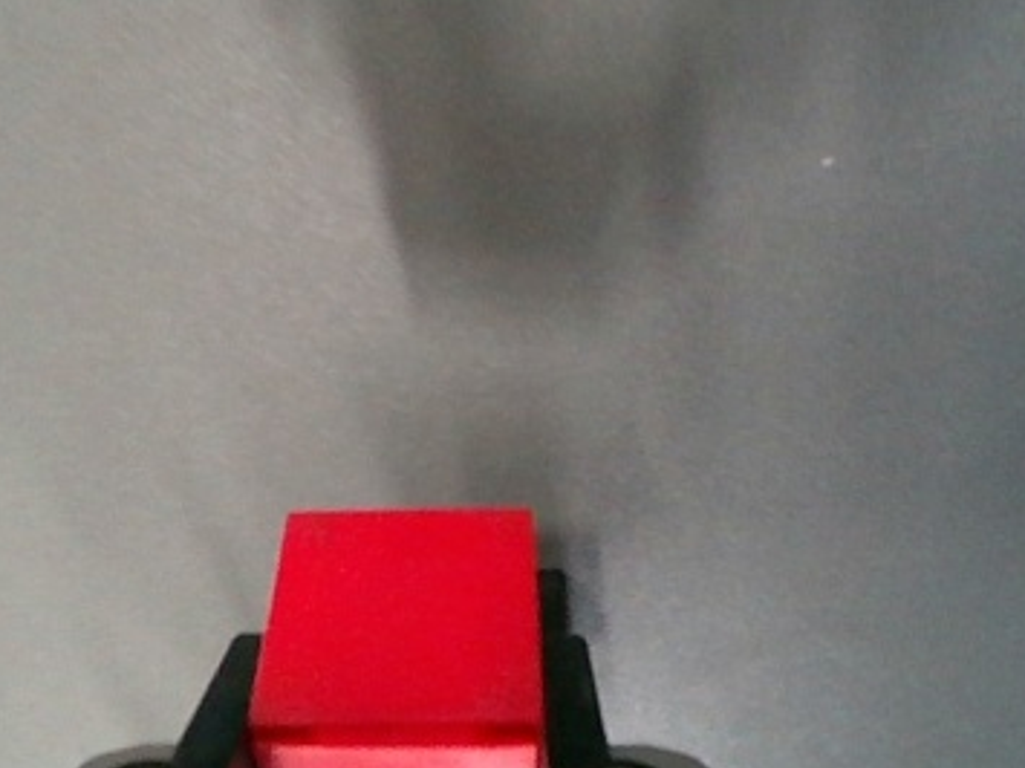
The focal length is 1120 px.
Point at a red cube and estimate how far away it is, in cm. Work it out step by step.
Pixel: (397, 688)
Endpoints: (252, 692), (544, 692)
Span in pixels = 544 − 252 = 292 px
True span ≈ 3.5 cm
Distance from the camera = focal length × true span / span in pixels = 1120 × 3.5 / 292 = 13.4 cm
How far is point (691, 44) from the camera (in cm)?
17.4
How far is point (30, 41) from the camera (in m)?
0.178
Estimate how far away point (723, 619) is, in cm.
25.2
